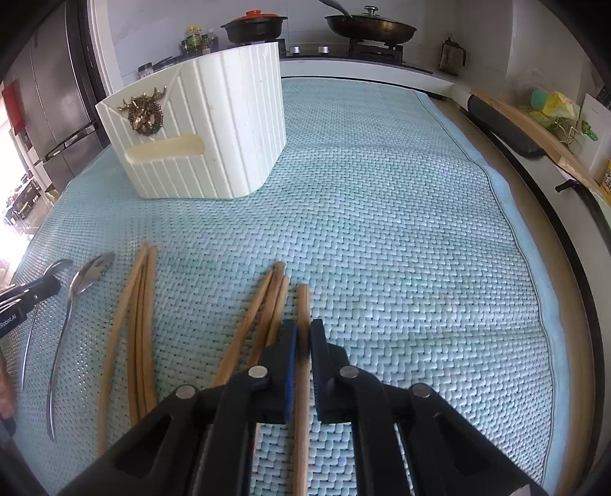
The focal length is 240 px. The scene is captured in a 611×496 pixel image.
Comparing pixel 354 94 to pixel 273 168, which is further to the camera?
pixel 354 94

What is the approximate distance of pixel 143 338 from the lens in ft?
0.387

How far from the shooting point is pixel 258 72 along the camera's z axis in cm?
13.5

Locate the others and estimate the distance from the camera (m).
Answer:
(267, 305), 0.131 m

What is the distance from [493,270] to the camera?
0.139 m

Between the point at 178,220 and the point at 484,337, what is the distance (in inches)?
9.90

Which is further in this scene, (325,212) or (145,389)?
(325,212)

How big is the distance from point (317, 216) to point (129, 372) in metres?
0.171

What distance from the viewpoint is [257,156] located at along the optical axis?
180 mm

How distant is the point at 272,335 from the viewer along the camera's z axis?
121 millimetres

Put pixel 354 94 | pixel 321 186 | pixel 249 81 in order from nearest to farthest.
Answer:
1. pixel 249 81
2. pixel 321 186
3. pixel 354 94

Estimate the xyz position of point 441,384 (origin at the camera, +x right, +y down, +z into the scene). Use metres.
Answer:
(0.077, 0.067, 0.101)

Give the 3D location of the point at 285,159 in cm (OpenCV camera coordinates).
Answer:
(-1.8, -10.9, 22.6)

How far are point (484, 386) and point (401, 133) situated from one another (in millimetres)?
308

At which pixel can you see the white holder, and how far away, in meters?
[214,129], 0.129 meters

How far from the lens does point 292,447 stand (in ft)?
0.295

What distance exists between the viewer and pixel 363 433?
0.049m

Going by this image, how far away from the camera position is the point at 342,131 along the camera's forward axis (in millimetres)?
265

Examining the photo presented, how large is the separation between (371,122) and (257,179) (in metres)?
0.218
